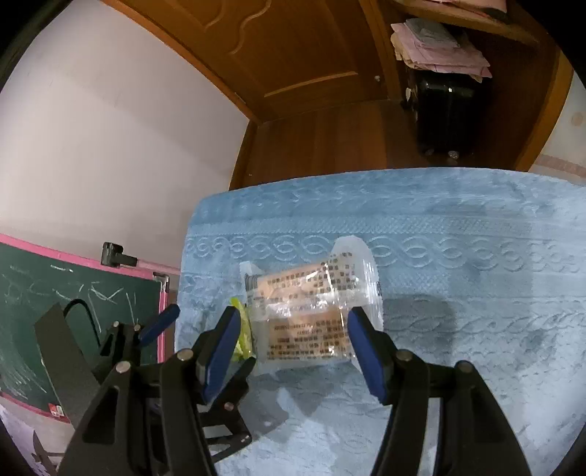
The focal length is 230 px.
Query: Determine whether the surface at (432, 413) or the surface at (136, 314) is closer to the camera. Format: JSON
Result: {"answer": "surface at (432, 413)"}
Query: Tell me the distance from the camera to the surface at (437, 406). Answer in cm. Format: JSON
Result: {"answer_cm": 11.6}
Query: In terms of depth, which comes first from the camera: the surface at (439, 340) or the surface at (289, 396)? Format: JSON
Result: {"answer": "surface at (439, 340)"}
Query: hey which is further back, the surface at (168, 111) or the surface at (209, 123)
Format: JSON
Result: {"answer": "surface at (209, 123)"}
